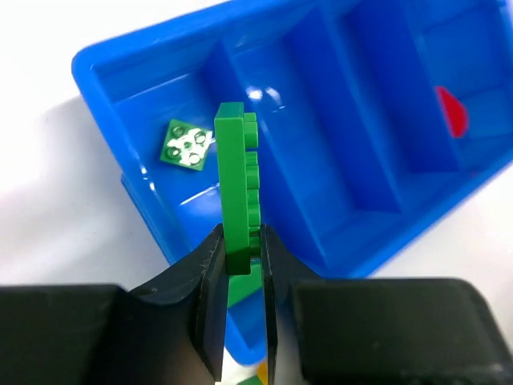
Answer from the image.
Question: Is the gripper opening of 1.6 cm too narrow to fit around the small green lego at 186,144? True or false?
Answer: True.

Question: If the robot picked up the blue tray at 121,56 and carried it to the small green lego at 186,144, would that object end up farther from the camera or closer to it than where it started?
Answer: Farther.

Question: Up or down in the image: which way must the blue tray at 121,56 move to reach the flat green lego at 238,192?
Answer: Down.

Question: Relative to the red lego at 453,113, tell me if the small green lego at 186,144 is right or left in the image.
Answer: Left.

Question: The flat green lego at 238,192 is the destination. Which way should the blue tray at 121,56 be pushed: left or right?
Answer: Right.

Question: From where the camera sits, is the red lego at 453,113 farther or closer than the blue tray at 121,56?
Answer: Farther.

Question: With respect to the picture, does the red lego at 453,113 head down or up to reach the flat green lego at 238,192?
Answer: Down.

